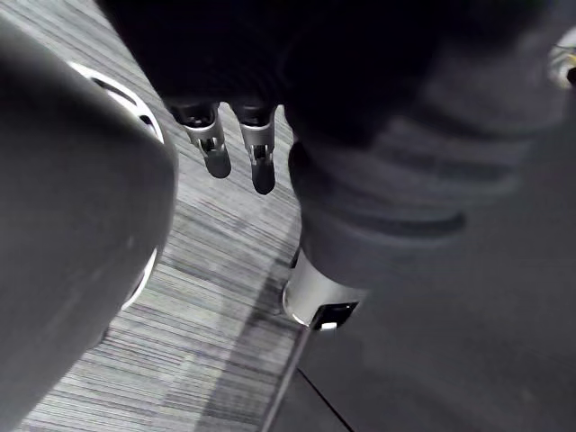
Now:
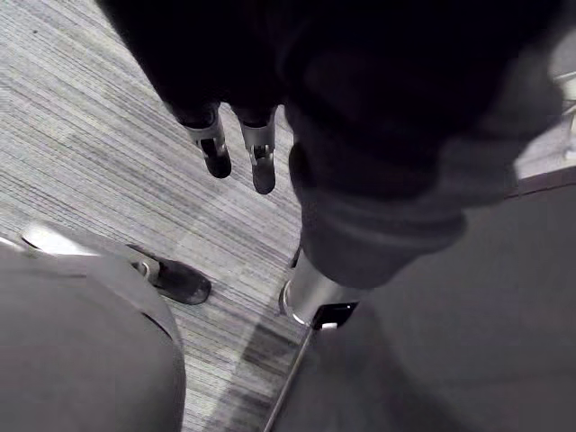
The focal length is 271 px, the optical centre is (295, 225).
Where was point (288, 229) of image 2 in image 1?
hidden
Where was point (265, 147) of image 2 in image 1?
on the gripper
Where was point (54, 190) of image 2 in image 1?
hidden
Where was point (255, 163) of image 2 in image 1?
on the gripper
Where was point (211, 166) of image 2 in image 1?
on the gripper
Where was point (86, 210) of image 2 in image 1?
hidden
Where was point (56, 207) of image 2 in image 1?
hidden
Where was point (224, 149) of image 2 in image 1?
on the gripper
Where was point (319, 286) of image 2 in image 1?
on the gripper
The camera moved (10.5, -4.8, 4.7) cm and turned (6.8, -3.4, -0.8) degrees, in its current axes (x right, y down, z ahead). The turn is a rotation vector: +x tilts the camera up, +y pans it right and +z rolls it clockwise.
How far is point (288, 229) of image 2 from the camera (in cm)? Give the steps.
In image 1: hidden, so can't triangulate
Depth: about 61.8 cm
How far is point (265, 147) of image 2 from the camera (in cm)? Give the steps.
In image 1: it moves with the camera, so can't triangulate
Depth: about 19.3 cm
